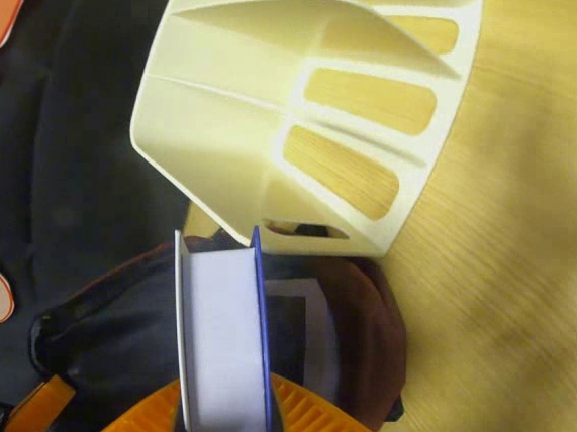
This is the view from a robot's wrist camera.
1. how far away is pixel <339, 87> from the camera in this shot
32.2 cm
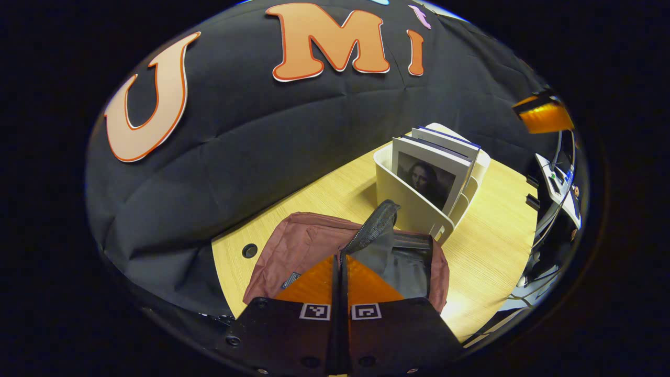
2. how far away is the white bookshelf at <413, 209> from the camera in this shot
32.3 cm
